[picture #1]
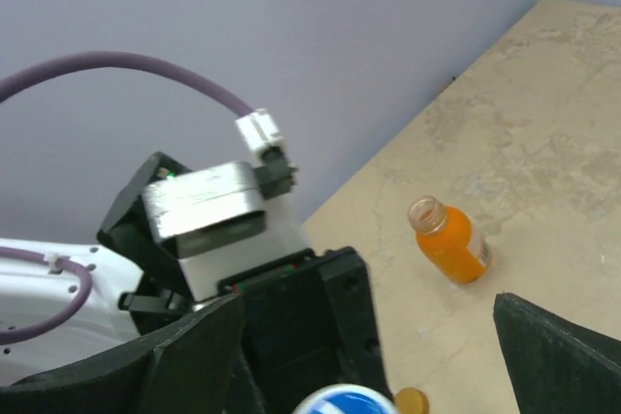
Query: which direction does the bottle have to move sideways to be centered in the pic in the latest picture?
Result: left
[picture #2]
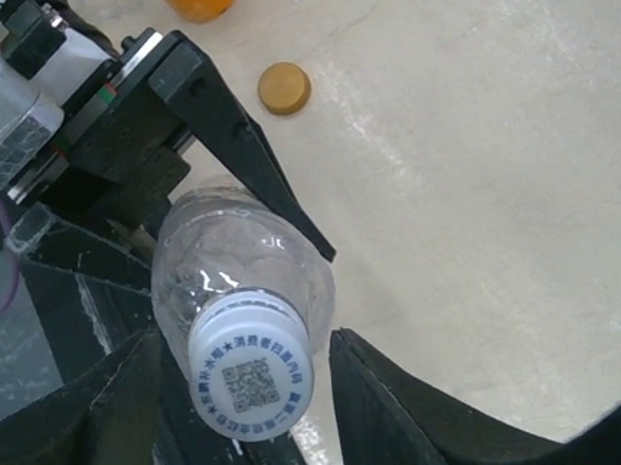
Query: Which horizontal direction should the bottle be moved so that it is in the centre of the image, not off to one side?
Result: right
